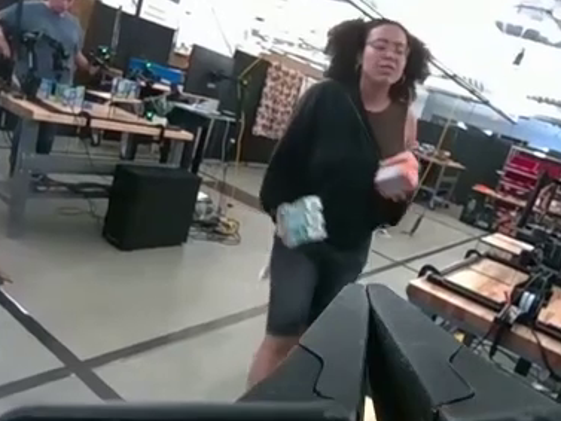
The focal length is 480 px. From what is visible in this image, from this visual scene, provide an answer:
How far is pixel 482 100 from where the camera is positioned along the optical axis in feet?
17.24

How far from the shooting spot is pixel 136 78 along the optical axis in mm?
4218

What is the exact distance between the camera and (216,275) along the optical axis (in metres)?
3.53

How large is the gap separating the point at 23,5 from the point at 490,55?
173.03 inches

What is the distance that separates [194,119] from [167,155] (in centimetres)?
40.7

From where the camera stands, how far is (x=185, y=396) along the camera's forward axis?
214.6 cm

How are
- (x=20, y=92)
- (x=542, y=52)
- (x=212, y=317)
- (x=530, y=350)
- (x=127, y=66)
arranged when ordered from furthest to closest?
(x=542, y=52), (x=127, y=66), (x=20, y=92), (x=212, y=317), (x=530, y=350)

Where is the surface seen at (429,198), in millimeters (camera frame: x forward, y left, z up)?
(5886, -1866, 148)

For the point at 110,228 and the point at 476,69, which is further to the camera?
the point at 476,69

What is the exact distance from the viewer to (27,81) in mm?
3498

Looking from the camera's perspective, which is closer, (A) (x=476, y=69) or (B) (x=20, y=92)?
(B) (x=20, y=92)

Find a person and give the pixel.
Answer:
(345, 176)

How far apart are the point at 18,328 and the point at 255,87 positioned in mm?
4349

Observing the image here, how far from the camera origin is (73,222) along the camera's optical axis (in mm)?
3852

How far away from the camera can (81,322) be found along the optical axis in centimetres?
253.1

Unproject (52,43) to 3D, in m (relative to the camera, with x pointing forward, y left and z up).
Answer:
(3.543, 1.581, 1.164)

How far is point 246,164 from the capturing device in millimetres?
6957

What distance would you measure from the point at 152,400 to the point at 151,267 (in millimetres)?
1448
